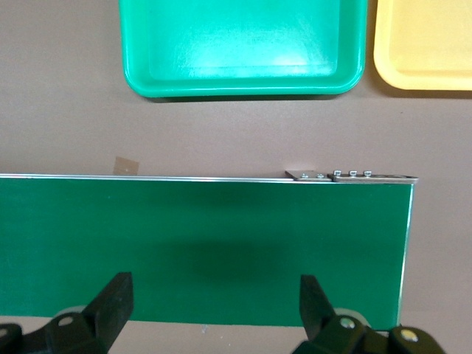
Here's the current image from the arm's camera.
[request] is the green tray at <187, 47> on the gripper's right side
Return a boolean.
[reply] False
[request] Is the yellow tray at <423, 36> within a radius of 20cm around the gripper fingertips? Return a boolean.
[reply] False
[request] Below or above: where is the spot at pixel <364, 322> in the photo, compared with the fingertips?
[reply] In the photo, the spot at pixel <364, 322> is below the fingertips.
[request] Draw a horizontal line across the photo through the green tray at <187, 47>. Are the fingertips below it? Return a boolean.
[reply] True.
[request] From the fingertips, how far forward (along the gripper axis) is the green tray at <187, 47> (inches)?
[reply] Still 7in.
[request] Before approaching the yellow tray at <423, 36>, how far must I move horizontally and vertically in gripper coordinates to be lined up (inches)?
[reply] It's 8in to the right and 8in up in the gripper's frame.
